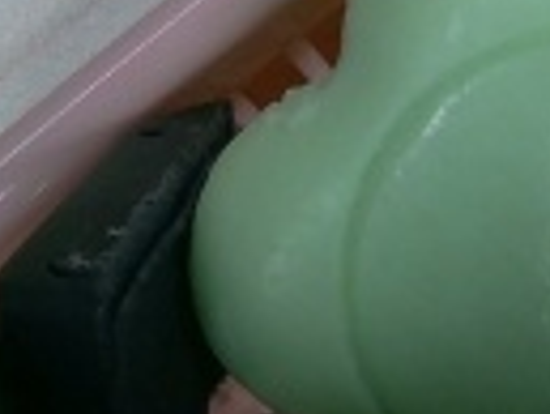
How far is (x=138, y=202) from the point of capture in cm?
7.8

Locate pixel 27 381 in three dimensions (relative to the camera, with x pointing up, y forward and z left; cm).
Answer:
(-1.3, 7.4, 1.8)

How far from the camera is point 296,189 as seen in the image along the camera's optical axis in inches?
2.84

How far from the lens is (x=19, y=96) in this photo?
5.32 inches

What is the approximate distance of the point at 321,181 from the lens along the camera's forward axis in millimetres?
71

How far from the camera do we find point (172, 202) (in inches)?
3.18

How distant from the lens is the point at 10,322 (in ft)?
0.24

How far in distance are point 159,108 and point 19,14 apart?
0.143 ft

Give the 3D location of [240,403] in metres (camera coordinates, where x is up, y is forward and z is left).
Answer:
(-0.023, 0.118, 0.003)

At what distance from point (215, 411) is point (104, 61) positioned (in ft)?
0.15

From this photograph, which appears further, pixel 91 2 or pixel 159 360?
pixel 91 2

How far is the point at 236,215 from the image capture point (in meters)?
0.07

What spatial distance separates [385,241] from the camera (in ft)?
0.23

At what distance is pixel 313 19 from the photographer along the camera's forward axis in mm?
102

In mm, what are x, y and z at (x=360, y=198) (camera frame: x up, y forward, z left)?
(1, 70, -7)

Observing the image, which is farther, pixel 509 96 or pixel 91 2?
pixel 91 2

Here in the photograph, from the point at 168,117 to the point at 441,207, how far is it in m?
0.04

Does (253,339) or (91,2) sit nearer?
(253,339)

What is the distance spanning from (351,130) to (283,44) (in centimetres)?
2.9
